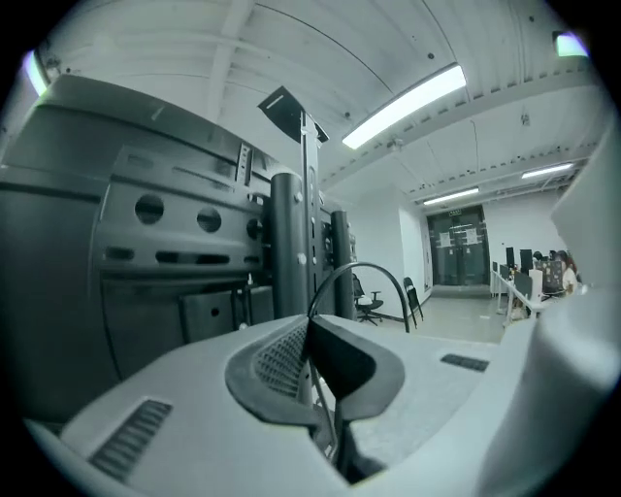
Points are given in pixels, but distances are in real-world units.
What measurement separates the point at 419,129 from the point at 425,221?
404.5 centimetres

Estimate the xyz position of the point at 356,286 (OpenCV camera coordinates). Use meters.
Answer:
(1.074, 0.913, 3.211)

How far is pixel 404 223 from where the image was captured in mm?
3011

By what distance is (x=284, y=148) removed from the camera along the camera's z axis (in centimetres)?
181.6

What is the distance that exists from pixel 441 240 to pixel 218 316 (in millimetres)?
5916

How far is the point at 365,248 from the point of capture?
352.6 cm

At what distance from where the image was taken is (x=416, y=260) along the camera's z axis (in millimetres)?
3358

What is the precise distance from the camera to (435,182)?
2.55 m

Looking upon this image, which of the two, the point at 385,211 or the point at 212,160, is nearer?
the point at 212,160

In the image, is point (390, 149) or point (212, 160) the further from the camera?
point (390, 149)

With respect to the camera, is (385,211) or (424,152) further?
(385,211)

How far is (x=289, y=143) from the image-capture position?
1.73 metres

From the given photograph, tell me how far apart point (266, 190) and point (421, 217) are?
523.9 centimetres

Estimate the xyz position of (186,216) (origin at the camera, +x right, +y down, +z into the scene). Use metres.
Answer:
(-0.132, -0.033, 0.129)

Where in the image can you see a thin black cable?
(361, 266)

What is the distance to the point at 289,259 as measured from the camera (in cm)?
19.7

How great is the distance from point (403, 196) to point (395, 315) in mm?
2839

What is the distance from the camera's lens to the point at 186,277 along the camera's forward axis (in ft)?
0.42
